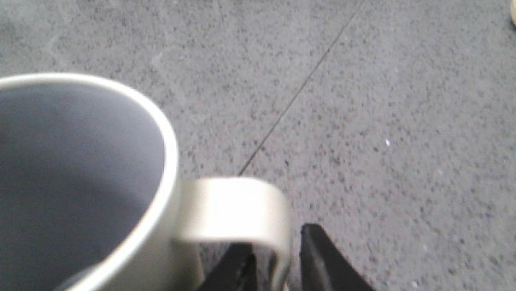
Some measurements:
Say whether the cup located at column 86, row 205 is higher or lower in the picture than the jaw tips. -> In the picture, the cup located at column 86, row 205 appears higher than the jaw tips.
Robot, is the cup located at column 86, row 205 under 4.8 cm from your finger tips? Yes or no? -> No.
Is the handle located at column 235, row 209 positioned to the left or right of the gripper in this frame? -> Looks like left.
